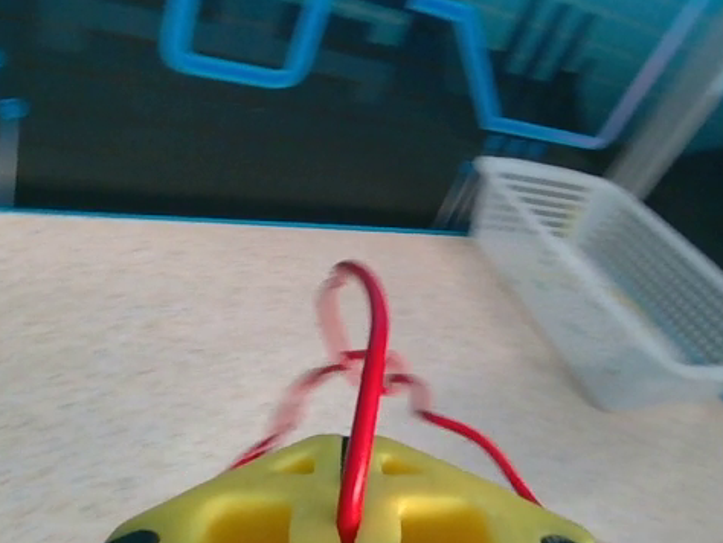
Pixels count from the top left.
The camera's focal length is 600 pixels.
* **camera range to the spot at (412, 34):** 22.7 in
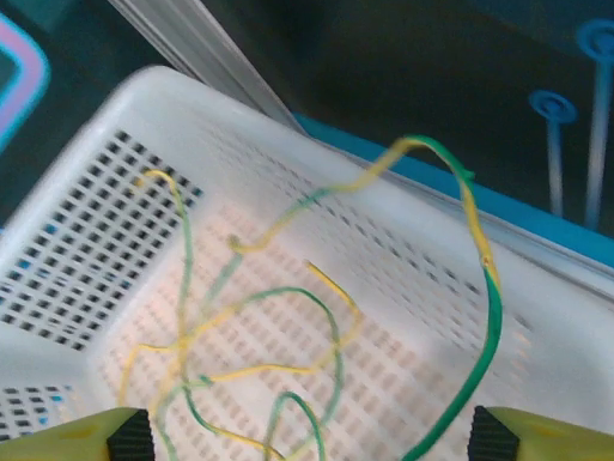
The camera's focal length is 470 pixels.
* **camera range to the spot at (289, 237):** 12.8 in
